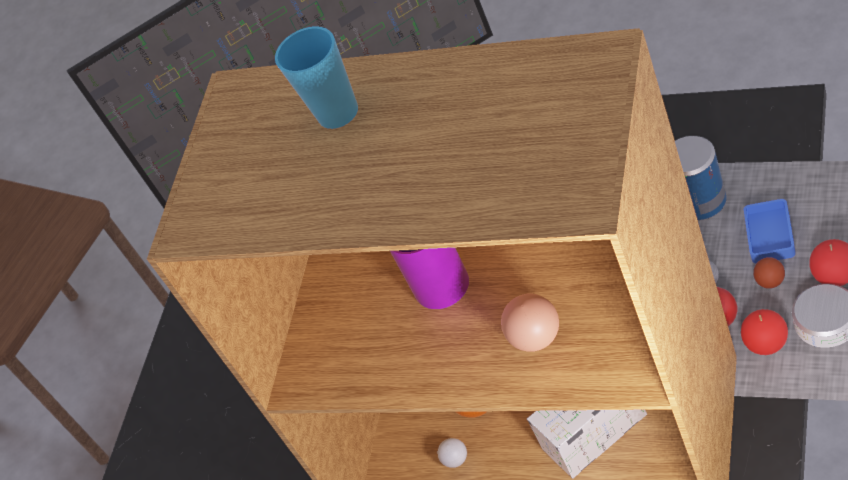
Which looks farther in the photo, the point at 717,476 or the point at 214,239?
the point at 717,476

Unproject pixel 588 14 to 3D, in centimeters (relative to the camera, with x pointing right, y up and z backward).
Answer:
(42.6, 58.4, -387.4)

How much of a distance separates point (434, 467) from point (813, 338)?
0.54 metres

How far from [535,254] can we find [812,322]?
1.361 ft

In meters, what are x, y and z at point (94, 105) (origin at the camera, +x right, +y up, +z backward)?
(-0.463, 0.189, -2.103)

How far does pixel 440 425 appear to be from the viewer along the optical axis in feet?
6.87

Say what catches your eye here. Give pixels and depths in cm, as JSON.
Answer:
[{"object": "can", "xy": [822, 315], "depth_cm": 197.6}, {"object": "cup", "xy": [318, 75], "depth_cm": 154.7}]

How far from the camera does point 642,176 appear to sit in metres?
1.52

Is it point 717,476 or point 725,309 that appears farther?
point 725,309

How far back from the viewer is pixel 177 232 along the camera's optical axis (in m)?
1.59

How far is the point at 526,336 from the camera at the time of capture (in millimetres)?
1693

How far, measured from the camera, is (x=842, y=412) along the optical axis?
2946 millimetres

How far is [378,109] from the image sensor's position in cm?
161.4

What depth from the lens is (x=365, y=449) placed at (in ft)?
6.84

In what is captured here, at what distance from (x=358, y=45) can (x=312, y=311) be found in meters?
0.53

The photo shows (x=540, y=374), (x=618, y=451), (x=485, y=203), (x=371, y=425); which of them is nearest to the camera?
(x=485, y=203)

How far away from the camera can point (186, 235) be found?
5.211ft

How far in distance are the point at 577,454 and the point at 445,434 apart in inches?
8.49
